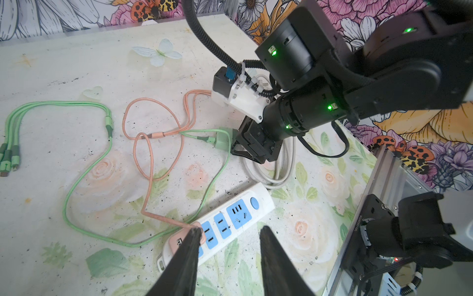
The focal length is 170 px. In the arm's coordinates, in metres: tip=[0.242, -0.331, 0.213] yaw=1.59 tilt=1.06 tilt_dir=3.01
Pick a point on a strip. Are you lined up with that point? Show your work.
Strip: at (230, 220)
Spot straight below the gripper: (193, 251)
Error right in the picture: about 0.051 m
Error up in the picture: about 0.038 m
Picture right, in the arm's axes = (cos(yaw), sin(yaw)) = (cos(1.59), sin(1.59)) = (-0.019, 1.000)
Picture up, in the arm's axes = (-sin(yaw), cos(yaw)) = (-1.000, -0.019)
Move = error right * picture right + error up * picture up = 0.051 * (-0.019, 1.000) + 0.038 * (-1.000, -0.019) = (-0.039, 0.050) m
Target = tip + move = (0.242, -0.331) + (-0.039, 0.050) = (0.203, -0.281) m
Distance to move = sqrt((-0.039)^2 + 0.050^2) = 0.063 m
Lined up (within 0.02 m)? 0.063 >= 0.02, so no
